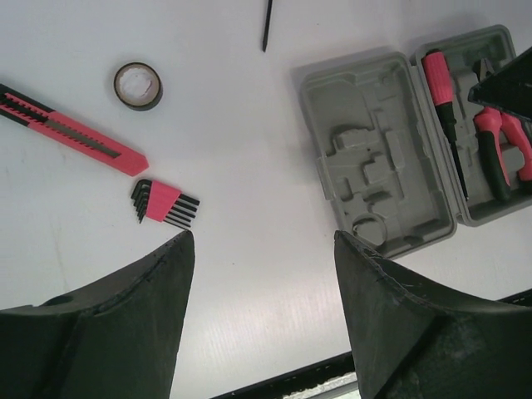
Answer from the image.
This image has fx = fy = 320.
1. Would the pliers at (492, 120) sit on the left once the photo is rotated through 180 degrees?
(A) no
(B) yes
B
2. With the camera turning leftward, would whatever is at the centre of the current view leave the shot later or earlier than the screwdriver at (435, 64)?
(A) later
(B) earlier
A
